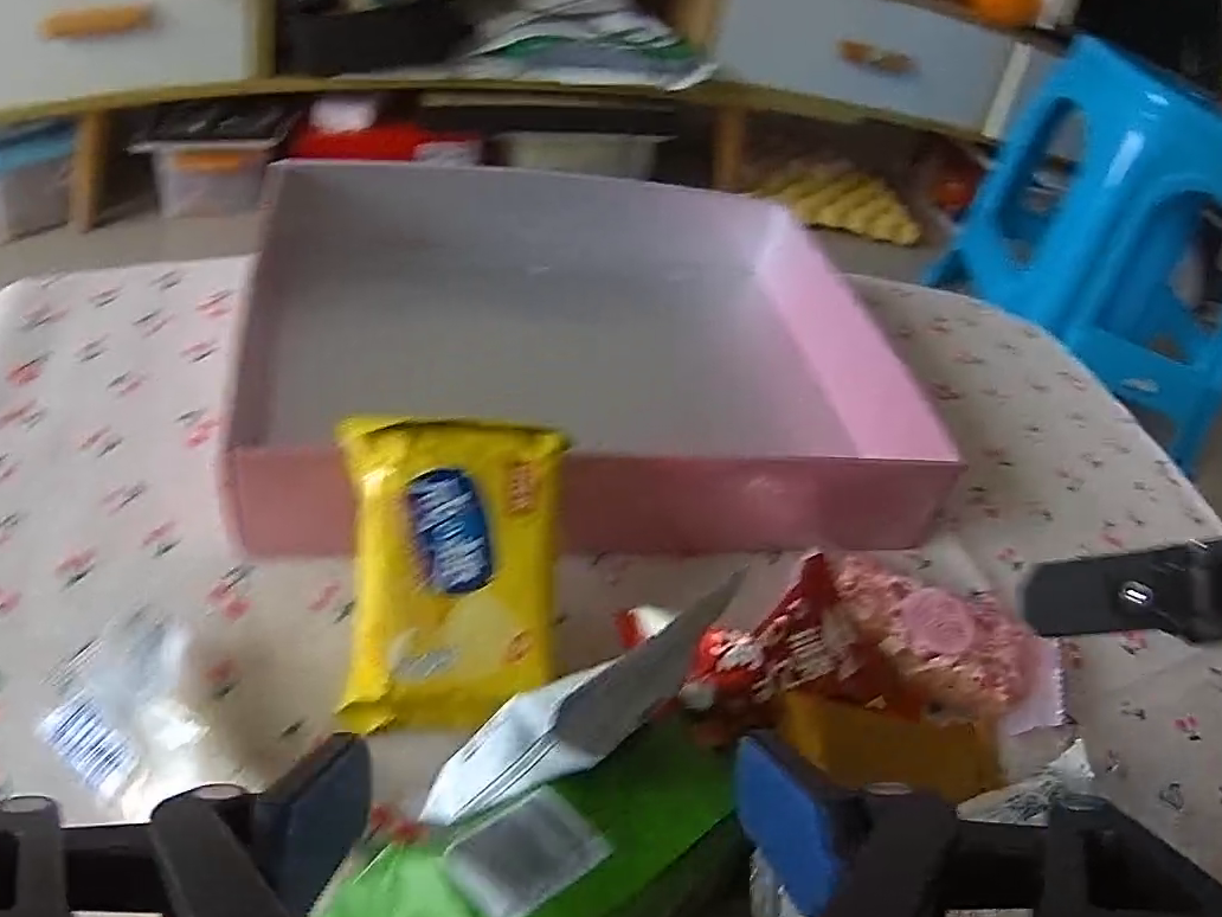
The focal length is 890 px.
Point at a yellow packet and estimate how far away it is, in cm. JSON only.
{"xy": [457, 505], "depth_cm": 23.1}
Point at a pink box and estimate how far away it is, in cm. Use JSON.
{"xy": [734, 403], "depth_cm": 36.7}
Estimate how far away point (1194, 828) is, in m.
0.251
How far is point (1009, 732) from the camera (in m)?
0.271
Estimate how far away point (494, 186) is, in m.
0.389
